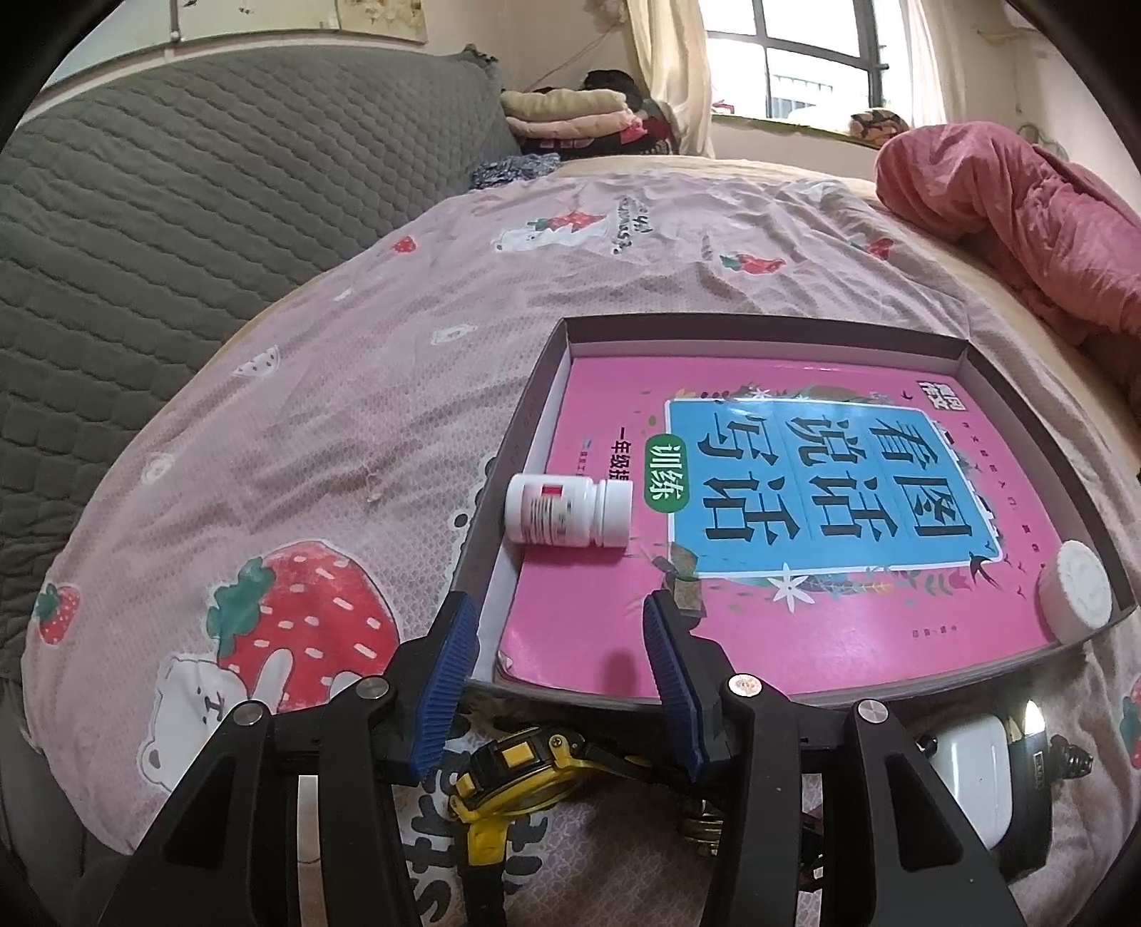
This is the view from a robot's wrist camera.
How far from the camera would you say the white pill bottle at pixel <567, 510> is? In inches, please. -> 6.2 in
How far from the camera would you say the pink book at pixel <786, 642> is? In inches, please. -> 5.2 in
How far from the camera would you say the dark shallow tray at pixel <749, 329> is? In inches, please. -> 9.8 in
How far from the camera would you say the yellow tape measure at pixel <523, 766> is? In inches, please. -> 3.6 in
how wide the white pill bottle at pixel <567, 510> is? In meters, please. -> 0.027 m
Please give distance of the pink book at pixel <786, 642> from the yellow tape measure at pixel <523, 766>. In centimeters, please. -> 9.7 cm
